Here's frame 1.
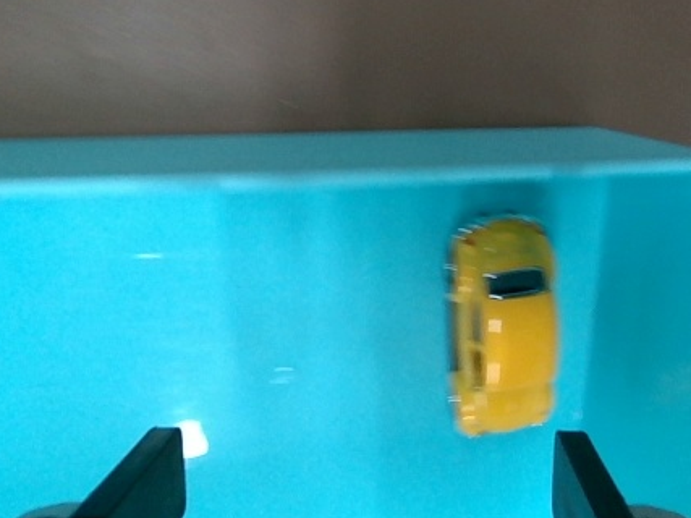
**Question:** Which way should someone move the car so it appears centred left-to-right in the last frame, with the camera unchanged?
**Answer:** left

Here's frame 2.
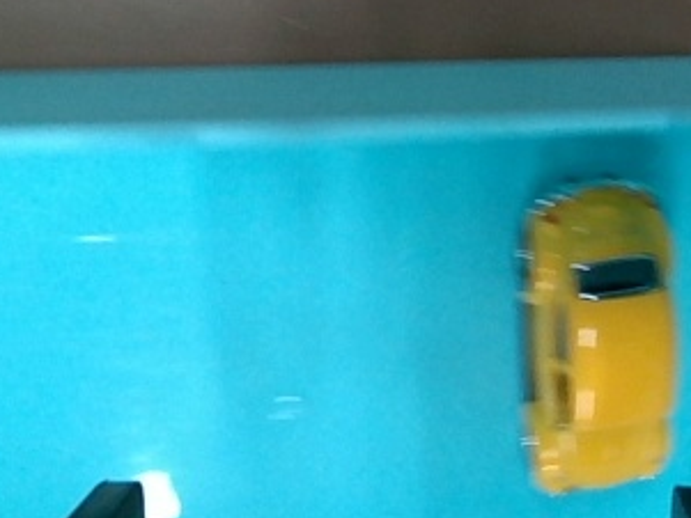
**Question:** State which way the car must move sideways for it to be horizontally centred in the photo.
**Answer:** left

